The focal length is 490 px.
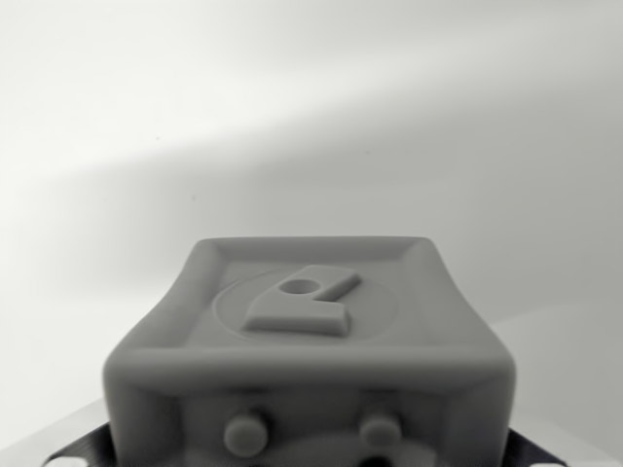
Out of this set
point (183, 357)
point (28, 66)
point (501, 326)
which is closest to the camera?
point (183, 357)

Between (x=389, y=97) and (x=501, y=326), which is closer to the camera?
(x=389, y=97)

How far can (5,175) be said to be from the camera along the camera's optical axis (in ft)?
0.494

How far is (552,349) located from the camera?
0.169 m

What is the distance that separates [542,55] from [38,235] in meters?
0.161

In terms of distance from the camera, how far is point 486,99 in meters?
0.146

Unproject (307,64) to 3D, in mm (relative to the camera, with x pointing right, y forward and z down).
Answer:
(-3, 143, -49)

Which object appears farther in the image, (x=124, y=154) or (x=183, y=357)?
(x=124, y=154)

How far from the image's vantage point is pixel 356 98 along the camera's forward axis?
14.5cm

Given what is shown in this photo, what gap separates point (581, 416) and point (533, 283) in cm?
5.6

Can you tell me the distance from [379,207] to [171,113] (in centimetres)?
6.8

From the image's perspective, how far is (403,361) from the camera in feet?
0.235

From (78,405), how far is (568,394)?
0.562ft

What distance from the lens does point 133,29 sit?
0.140 m

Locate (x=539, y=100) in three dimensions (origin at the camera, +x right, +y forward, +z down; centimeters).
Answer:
(6.5, 14.6, -4.0)

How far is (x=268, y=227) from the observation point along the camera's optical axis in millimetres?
156

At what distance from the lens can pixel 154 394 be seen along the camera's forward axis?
2.77 inches

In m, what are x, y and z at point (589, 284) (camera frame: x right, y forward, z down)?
(0.088, 0.162, 0.016)

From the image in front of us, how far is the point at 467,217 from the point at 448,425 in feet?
0.299

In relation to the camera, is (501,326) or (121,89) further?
(501,326)

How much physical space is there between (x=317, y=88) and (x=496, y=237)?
0.240 ft

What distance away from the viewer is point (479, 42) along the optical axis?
0.141m

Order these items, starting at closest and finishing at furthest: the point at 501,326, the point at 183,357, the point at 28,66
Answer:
the point at 183,357, the point at 28,66, the point at 501,326
